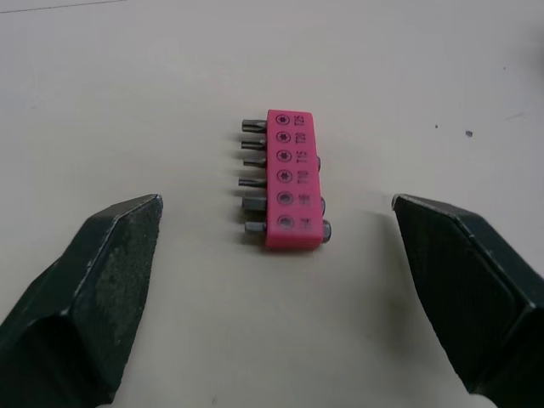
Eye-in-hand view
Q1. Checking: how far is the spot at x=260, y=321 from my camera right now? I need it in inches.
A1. 3.4

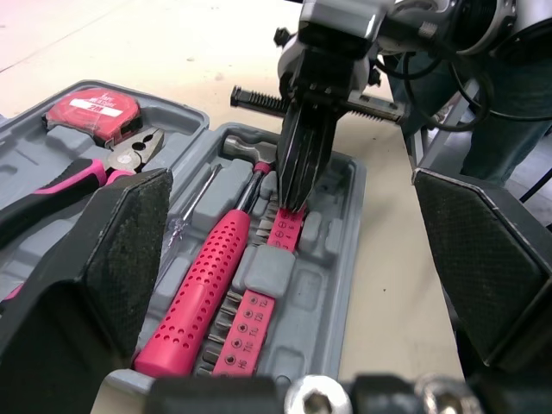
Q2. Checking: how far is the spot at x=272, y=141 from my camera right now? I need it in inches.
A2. 10.3

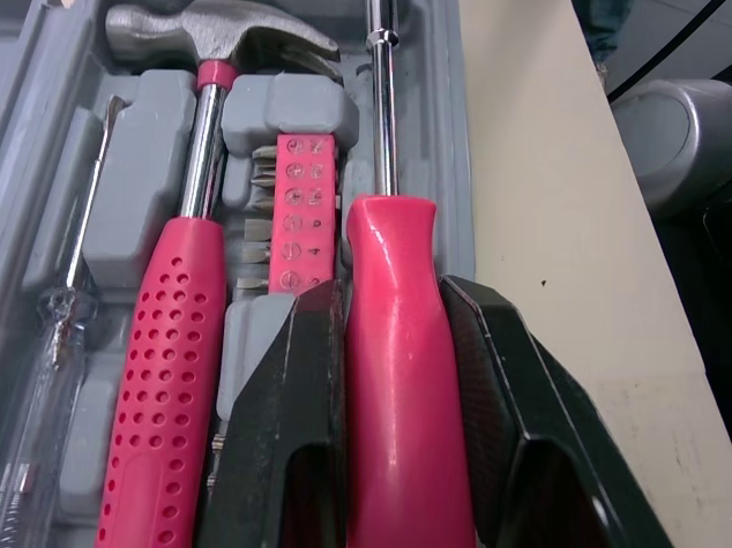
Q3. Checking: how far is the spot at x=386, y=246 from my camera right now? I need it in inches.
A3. 3.6

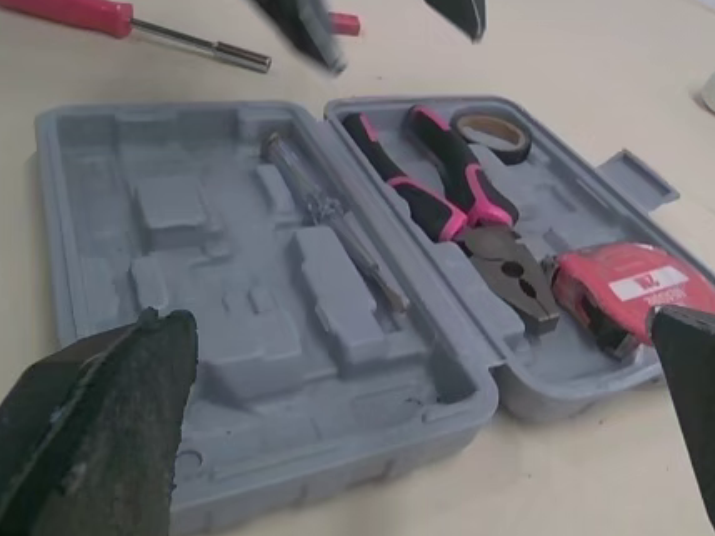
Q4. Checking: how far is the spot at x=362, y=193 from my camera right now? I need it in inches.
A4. 10.7

